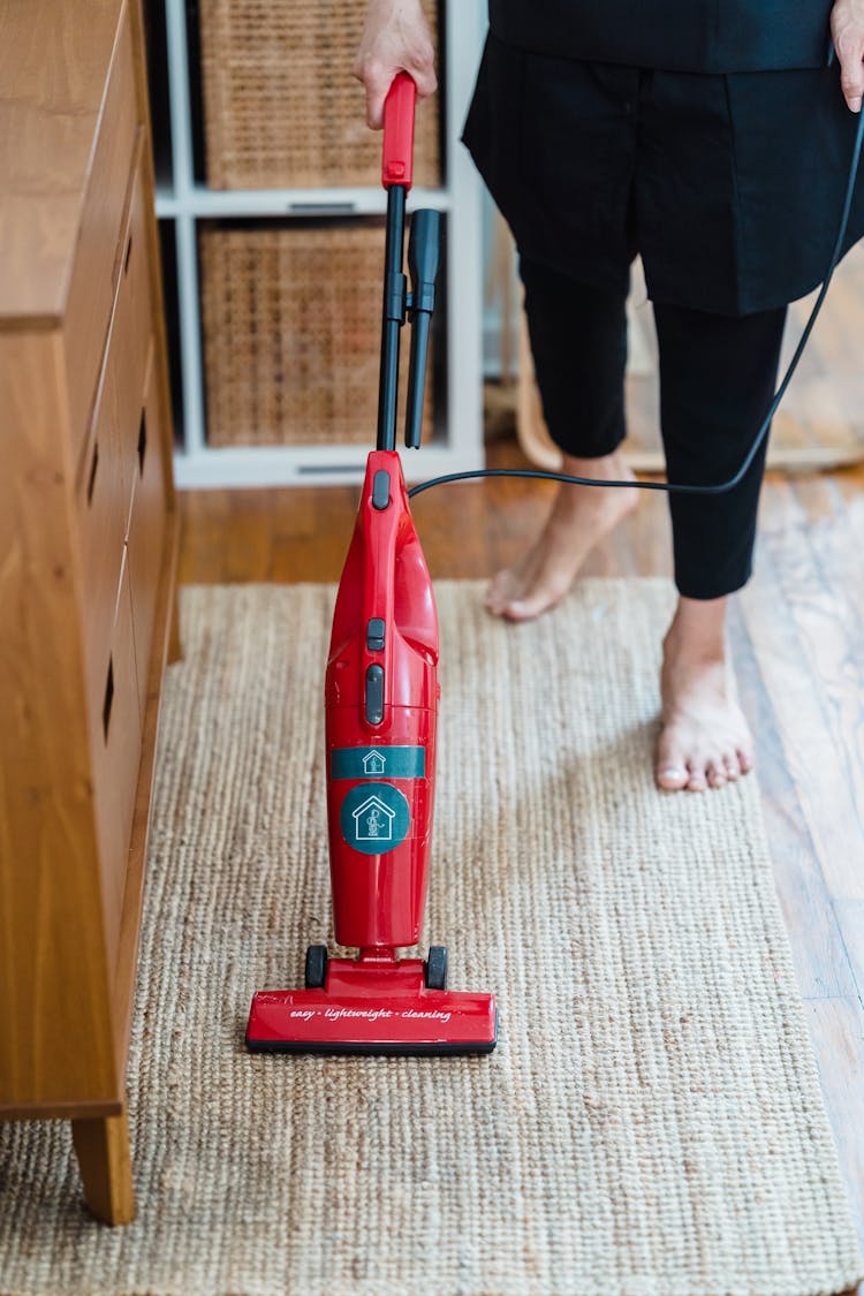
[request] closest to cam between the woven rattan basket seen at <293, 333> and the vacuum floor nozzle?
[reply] The vacuum floor nozzle.
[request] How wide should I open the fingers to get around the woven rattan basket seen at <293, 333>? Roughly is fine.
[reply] 0.3 metres.
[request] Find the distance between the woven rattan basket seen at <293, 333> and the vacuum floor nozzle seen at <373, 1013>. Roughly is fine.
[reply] 1.3 metres.
